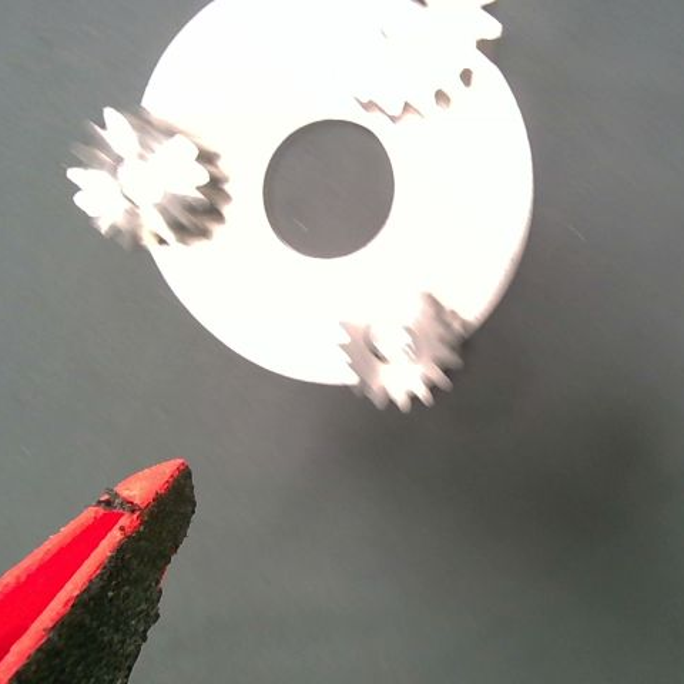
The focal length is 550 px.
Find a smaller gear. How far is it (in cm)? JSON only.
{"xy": [153, 191], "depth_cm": 17.7}
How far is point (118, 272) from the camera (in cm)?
20.5
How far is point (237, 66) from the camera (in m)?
0.179
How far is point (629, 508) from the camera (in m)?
0.224
